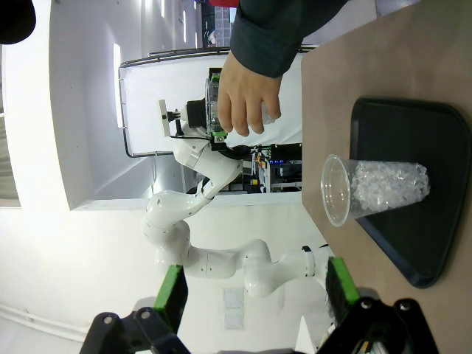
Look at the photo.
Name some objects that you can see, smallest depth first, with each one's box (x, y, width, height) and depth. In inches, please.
- clear plastic cup: [321, 155, 109, 71]; 11.4 in
- black tray: [350, 97, 122, 191]; 13.1 in

